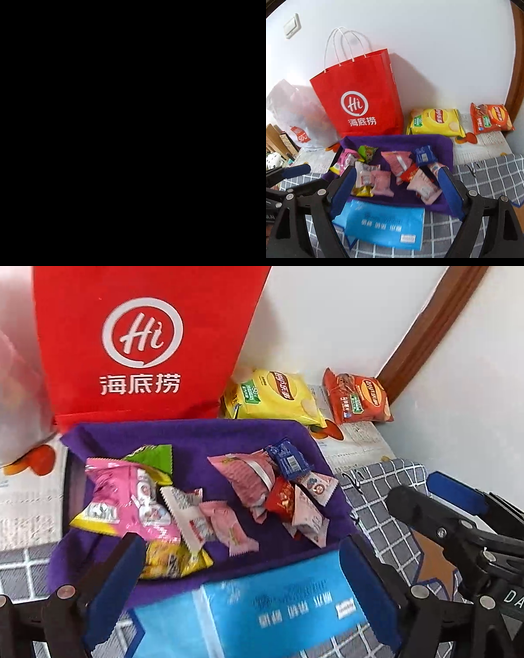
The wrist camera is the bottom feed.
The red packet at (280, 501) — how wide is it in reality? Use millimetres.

33 millimetres

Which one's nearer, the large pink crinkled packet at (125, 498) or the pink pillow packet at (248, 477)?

the large pink crinkled packet

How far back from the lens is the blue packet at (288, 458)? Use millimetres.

346 millimetres

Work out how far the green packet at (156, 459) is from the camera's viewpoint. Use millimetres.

271 millimetres

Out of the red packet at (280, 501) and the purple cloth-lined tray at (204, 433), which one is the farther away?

the purple cloth-lined tray

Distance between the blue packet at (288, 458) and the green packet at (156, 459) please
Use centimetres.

16.6 centimetres

